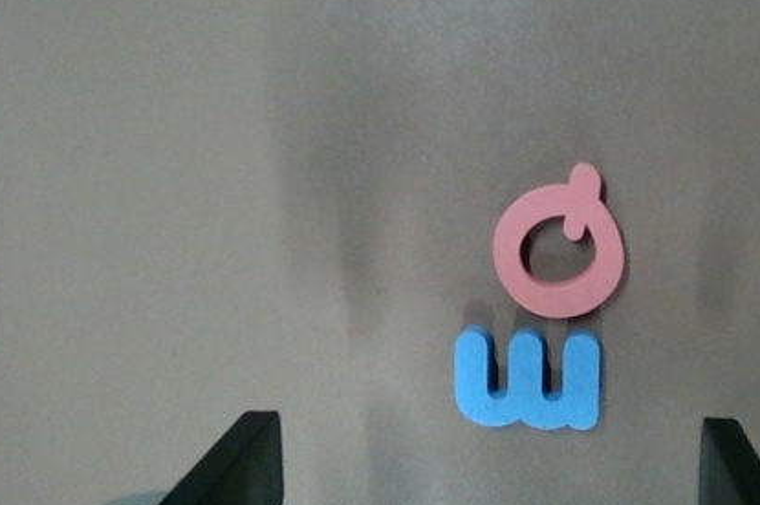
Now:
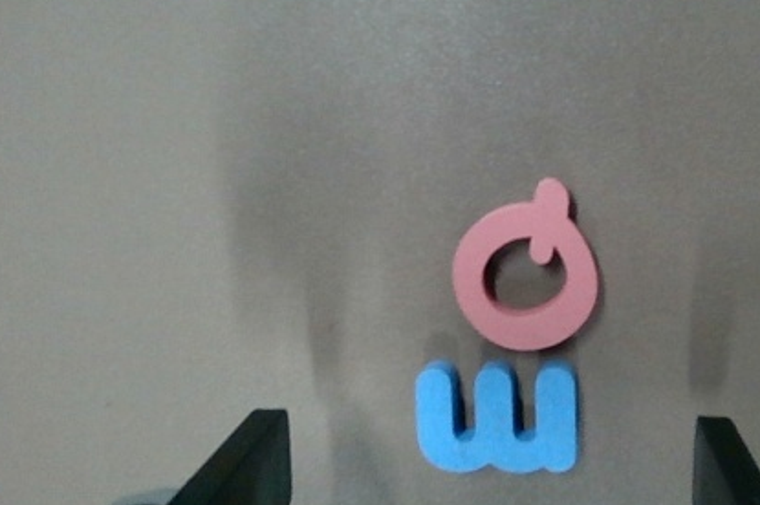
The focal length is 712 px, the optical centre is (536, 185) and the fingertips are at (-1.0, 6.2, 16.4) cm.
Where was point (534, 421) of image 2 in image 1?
[561, 383]
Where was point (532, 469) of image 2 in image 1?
[557, 426]
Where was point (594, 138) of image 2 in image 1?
[625, 128]
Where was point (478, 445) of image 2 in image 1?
[510, 403]
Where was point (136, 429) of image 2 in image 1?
[198, 378]
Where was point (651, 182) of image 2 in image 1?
[675, 170]
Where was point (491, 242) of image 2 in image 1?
[528, 219]
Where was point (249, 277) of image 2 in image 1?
[305, 244]
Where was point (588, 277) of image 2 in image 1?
[616, 253]
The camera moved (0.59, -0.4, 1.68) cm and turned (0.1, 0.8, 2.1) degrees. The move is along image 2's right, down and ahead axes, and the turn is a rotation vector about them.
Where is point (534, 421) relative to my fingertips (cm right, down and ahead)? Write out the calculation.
Same point in image 1: (561, 383)
Lens distortion: small
Corrected for the turn = (561, 383) rotated by (-0.1, -0.8, -2.1) degrees = (558, 383)
Shift in y = 383 − 421 = -38 px
Pixels from centre = 383 − 185 = 198 px
Depth = (focal length × move down − pixels from centre × move ahead) ÷ shift = (712 × (-0.4) − 198 × 1.68) ÷ (-38) = (-284.8 − 332.64) ÷ (-38) = -617.44 ÷ (-38) = 16.2 cm
Right of the camera = (x − centre x) × depth ÷ focal length = (534 − 536) × 16.2 ÷ 712 = 0.0 cm
Down from the camera = (y − centre y) × depth ÷ focal length = (421 − 185) × 16.2 ÷ 712 = 5.4 cm
Offset = (right, down, depth) − fingertips = (0.0, 5.4, 16.2) − (-1.0, 6.2, 16.4) = (1.0, -0.8, -0.2) cm
Between the fingers? yes
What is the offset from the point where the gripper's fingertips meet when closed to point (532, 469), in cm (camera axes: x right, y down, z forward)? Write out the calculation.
Same point in image 1: (557, 426)
Lens distortion: small
Corrected for the turn = (557, 426) rotated by (-0.1, -0.8, -2.1) degrees = (556, 427)
Shift in y = 427 − 469 = -42 px
Pixels from centre = 427 − 185 = 242 px
Depth = (focal length × move down − pixels from centre × move ahead) ÷ shift = (712 × (-0.4) − 242 × 1.68) ÷ (-42) = (-284.8 − 406.56) ÷ (-42) = -691.36 ÷ (-42) = 16.5 cm
Right of the camera = (x − centre x) × depth ÷ focal length = (532 − 536) × 16.5 ÷ 712 = -0.1 cm
Down from the camera = (y − centre y) × depth ÷ focal length = (469 − 185) × 16.5 ÷ 712 = 6.6 cm
Offset = (right, down, depth) − fingertips = (-0.1, 6.6, 16.5) − (-1.0, 6.2, 16.4) = (0.9, 0.4, 0.1) cm
Between the fingers? yes
